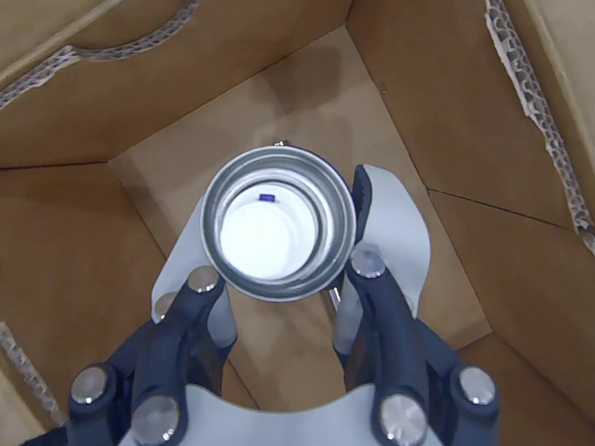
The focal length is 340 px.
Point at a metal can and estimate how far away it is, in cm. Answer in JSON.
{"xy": [276, 223], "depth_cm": 9.4}
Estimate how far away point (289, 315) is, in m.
0.287
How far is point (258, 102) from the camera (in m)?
0.265
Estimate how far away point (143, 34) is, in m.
0.129
